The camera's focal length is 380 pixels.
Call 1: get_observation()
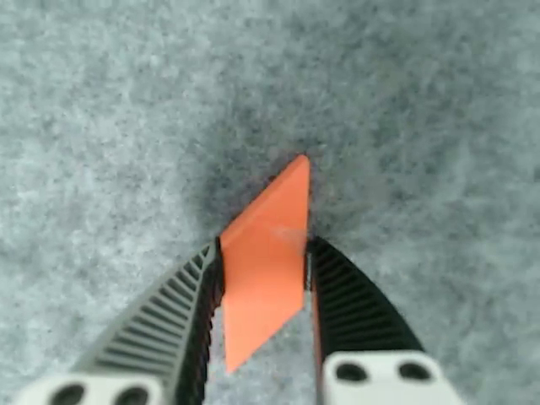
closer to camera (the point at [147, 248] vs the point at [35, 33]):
the point at [35, 33]
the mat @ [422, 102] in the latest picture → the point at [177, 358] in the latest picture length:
92 millimetres
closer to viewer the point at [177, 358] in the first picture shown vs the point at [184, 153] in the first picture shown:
the point at [177, 358] in the first picture shown
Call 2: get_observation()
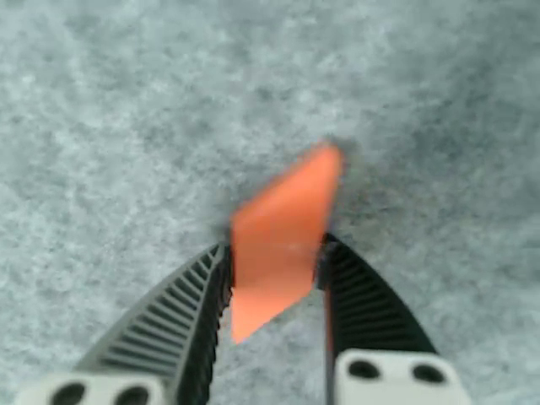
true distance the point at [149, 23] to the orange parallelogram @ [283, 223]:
64 millimetres
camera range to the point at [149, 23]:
94 millimetres
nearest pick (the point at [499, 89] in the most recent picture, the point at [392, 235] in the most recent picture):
the point at [499, 89] in the most recent picture
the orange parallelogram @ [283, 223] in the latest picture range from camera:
114 millimetres
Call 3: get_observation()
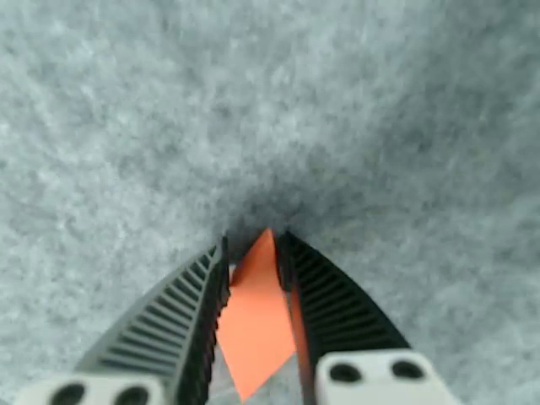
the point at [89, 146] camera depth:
112 millimetres
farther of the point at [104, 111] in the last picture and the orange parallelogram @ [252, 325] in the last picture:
the orange parallelogram @ [252, 325] in the last picture
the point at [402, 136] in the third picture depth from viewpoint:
109 millimetres
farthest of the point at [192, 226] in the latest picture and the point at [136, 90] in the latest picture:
the point at [192, 226] in the latest picture
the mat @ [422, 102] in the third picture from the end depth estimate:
109 millimetres
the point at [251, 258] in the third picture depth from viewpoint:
123 millimetres
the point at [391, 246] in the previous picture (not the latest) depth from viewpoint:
130 millimetres
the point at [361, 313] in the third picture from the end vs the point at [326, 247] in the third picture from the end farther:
the point at [326, 247] in the third picture from the end
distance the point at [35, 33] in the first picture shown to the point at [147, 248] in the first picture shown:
67 millimetres
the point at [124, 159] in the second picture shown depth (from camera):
114 millimetres
